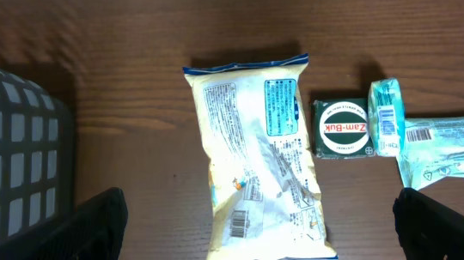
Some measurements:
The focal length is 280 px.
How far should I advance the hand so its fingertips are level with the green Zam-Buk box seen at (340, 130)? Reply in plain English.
The axial distance from the jaws to the green Zam-Buk box is 18.5 cm.
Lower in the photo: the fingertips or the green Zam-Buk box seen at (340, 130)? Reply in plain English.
The fingertips are lower in the photo.
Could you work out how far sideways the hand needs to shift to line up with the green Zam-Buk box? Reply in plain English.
The off-center distance of the green Zam-Buk box from the gripper centerline is 8.8 cm right.
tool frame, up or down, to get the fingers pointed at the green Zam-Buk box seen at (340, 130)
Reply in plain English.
To aim directly at the green Zam-Buk box seen at (340, 130), the end effector must shift, in its own frame, down.
